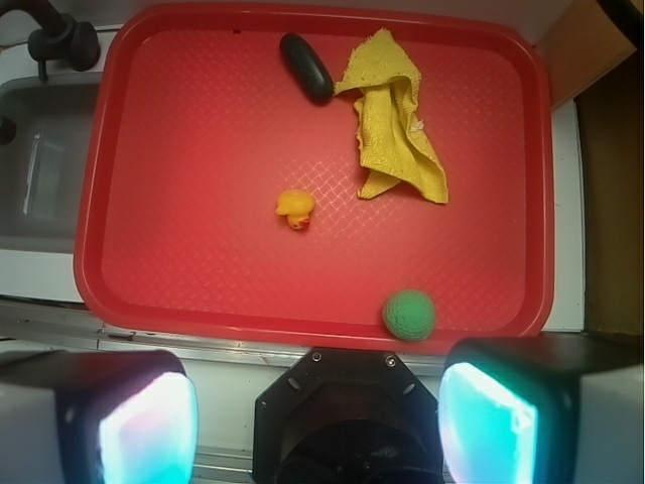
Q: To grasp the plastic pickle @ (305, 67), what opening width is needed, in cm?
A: 2.7
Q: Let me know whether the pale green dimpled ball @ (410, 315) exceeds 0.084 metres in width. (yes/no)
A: No
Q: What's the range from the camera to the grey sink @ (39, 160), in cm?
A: 31.2
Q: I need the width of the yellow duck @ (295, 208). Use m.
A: 0.029
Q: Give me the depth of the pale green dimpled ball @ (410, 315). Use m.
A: 0.258
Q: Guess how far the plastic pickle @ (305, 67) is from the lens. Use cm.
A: 29.2
